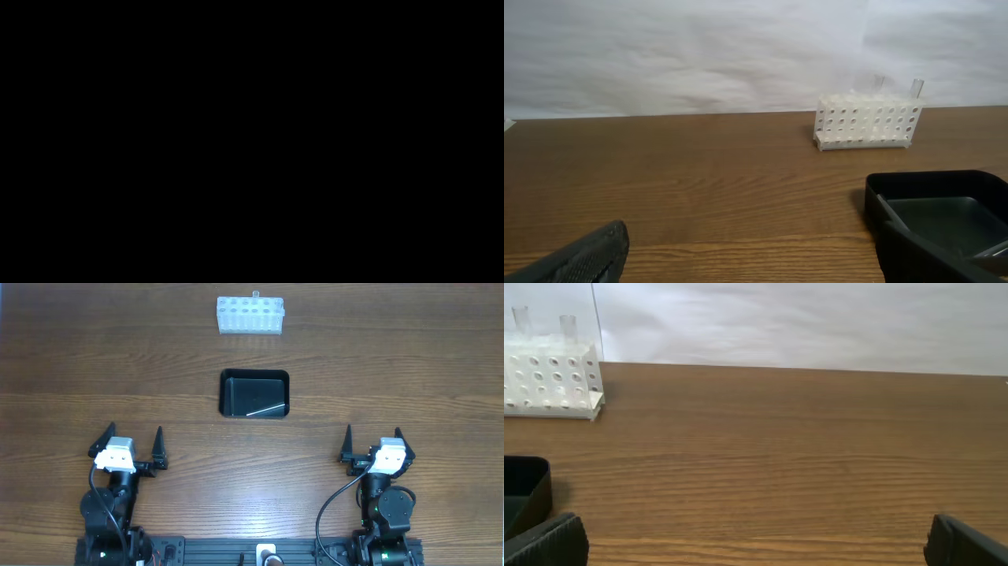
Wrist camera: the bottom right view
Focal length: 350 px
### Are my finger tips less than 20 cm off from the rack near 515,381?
No

